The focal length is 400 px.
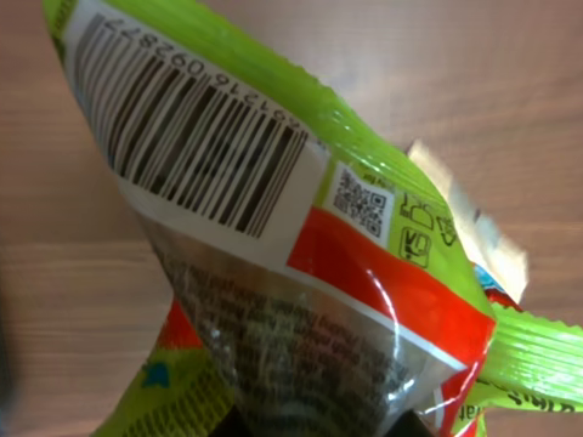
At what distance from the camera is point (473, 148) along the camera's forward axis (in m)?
0.319

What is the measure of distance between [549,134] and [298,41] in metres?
0.223

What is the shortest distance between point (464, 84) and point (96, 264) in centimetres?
33.0

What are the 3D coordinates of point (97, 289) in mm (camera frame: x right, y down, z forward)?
(-159, 59, 333)

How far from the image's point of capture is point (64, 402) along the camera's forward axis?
0.356m

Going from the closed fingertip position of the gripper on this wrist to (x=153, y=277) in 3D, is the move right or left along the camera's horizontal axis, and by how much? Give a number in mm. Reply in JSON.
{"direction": "left", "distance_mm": 118}

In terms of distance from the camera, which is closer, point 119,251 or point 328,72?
point 328,72

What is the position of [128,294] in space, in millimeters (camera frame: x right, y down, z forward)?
(-135, 63, 335)

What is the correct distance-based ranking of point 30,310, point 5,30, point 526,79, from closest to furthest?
point 5,30 → point 526,79 → point 30,310

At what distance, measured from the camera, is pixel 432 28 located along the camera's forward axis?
0.297m

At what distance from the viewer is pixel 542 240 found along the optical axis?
1.118 feet

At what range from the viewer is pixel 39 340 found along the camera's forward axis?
0.341 m

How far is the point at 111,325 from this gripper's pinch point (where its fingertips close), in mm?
297

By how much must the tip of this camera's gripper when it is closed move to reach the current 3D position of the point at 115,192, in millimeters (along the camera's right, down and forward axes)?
(-141, -54, 221)

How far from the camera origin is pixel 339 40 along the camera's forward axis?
29.6cm

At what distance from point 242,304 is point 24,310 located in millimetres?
344

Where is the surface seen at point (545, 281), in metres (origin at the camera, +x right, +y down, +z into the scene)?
(0.236, 0.058, 0.350)

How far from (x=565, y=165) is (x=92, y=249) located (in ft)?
1.320

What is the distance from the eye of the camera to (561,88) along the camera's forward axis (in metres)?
0.311

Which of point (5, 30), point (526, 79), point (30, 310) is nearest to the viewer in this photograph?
point (5, 30)

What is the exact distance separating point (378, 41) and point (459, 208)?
15.1cm

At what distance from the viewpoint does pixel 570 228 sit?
33.9 centimetres

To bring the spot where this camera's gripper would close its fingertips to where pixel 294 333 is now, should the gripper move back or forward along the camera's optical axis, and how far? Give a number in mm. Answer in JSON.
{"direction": "back", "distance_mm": 27}

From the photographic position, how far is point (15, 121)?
30.1cm

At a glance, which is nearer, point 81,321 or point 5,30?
point 5,30

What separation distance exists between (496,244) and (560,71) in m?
0.152
